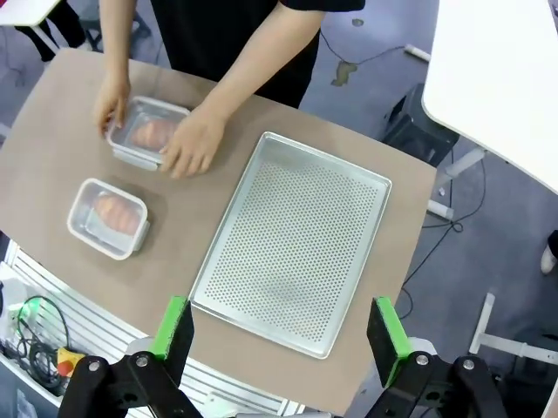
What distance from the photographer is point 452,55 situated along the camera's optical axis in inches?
29.43

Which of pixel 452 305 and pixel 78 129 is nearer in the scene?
pixel 78 129

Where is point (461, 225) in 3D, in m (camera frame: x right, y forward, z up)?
(1.008, 1.551, -0.056)

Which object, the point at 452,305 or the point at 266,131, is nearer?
the point at 266,131

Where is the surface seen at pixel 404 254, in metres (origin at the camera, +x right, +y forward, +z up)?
(0.268, 0.642, -0.086)

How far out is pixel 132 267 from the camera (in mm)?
638

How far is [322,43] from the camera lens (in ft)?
5.792

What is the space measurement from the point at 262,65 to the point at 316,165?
245 millimetres

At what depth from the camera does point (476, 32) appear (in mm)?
771

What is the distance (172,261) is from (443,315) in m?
1.441

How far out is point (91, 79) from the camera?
0.729m

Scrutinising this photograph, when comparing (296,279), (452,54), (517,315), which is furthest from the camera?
(517,315)

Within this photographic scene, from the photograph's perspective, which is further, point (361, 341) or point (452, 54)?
point (452, 54)

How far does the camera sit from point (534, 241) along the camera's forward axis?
1.524 meters

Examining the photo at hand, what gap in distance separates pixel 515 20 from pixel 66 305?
6.082 ft

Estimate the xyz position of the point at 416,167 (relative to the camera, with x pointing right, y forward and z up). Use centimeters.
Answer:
(31.6, 67.9, 11.0)

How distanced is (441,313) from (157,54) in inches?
90.87

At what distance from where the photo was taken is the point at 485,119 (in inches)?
27.84

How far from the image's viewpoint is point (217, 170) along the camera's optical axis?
2.216 feet

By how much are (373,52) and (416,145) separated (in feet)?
2.731

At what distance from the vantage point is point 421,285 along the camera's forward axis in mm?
1497

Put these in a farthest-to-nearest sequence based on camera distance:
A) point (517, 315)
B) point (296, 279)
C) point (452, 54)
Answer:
point (517, 315) > point (452, 54) > point (296, 279)

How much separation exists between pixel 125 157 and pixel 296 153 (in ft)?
1.281
